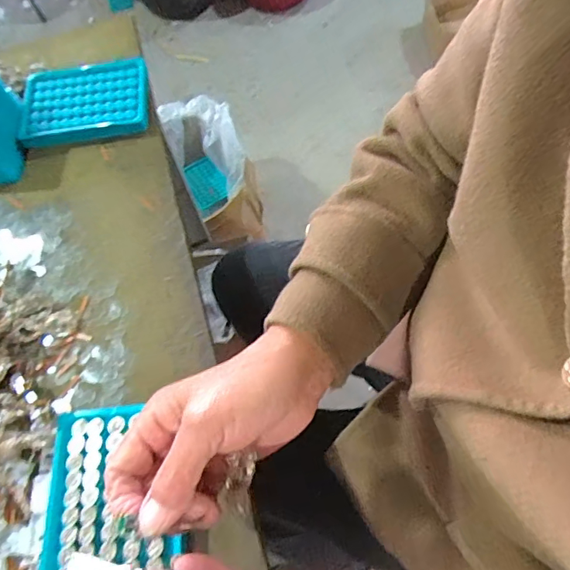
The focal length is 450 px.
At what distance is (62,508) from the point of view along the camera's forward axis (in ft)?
1.021

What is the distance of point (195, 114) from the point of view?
3.407 feet

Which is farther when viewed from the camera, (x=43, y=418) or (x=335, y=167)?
(x=335, y=167)

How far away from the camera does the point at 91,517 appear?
30.4 cm

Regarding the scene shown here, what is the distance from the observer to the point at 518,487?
7.57 inches

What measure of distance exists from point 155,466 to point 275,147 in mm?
1199

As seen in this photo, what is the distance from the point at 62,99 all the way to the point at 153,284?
24.6cm

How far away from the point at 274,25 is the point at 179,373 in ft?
4.998

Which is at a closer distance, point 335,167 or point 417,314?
point 417,314

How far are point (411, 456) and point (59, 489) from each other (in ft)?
0.901

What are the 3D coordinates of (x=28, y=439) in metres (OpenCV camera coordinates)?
(-0.184, 0.111, 0.326)

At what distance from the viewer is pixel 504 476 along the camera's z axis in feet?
0.655

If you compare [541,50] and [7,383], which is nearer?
[541,50]

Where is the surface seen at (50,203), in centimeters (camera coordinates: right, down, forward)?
(-23.1, -8.0, 44.7)

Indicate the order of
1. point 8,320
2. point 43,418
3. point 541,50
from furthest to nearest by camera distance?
point 8,320
point 43,418
point 541,50

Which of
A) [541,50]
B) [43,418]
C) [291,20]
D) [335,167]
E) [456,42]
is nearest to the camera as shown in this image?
[541,50]

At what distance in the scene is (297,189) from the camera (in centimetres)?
133.1

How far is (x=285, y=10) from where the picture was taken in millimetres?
1567

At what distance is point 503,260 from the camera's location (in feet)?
0.712

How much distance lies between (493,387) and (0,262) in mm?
413

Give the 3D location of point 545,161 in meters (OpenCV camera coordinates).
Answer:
(0.111, -0.053, 0.194)

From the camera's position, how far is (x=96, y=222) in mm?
432

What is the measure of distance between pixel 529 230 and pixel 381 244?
0.097m
